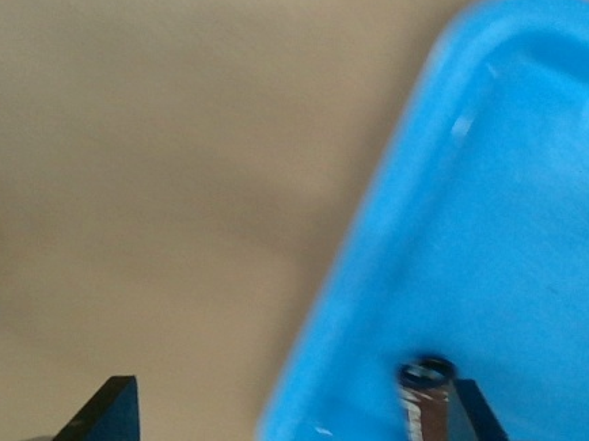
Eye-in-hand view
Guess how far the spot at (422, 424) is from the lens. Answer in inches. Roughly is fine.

9 inches.

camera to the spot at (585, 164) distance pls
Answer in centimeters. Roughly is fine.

21 centimeters.

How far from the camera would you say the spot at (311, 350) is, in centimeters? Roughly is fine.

24 centimeters.

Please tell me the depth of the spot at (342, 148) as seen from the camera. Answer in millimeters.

246 millimeters.

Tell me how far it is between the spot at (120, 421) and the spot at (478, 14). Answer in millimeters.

176 millimeters.

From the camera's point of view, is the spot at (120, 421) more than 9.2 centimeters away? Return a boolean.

True

